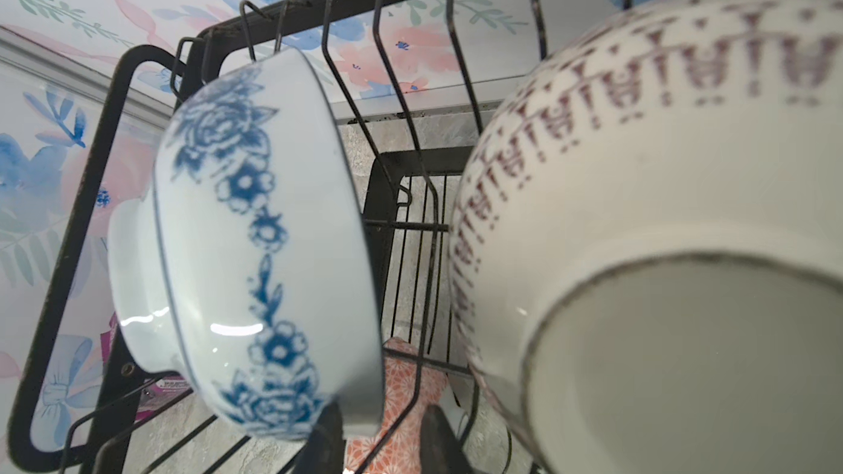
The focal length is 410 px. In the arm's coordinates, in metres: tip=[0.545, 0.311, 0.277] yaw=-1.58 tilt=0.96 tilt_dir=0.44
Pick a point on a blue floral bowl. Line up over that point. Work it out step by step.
Blue floral bowl: pixel (239, 264)
Going straight down, the gripper lands at: (387, 427)
Gap right in the image: about -0.016 m
Gap up in the image: about 0.031 m
Image right, in the arm's axes = (cos(yaw), sin(yaw)) = (cos(-1.58), sin(-1.58)) = (-0.009, -1.000)
Image up, in the arm's axes = (-sin(yaw), cos(yaw)) = (1.000, -0.009)
Move = gap right * image right + gap up * image up = -0.016 * (-0.009, -1.000) + 0.031 * (1.000, -0.009) = (0.031, 0.016) m
Goal = tip + move = (0.545, 0.311) + (0.031, 0.016) = (0.576, 0.327) m
Distance to move = sqrt(0.031^2 + 0.016^2) = 0.035 m
Lined up to begin with (within 0.02 m)? 0.035 >= 0.02, so no
